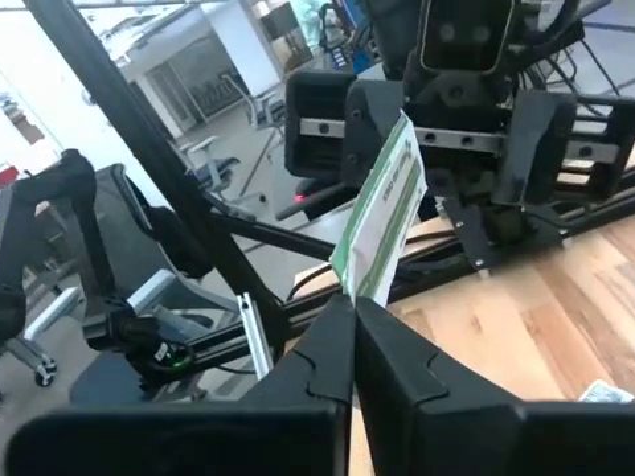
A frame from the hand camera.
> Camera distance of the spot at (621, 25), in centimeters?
342.4 cm
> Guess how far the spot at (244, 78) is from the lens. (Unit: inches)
187.6 in
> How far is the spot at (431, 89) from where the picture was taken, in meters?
0.240 m
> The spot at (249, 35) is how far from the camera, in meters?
4.645 m
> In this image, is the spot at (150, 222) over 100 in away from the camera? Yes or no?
No
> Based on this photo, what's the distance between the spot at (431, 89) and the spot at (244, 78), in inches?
193.3 in
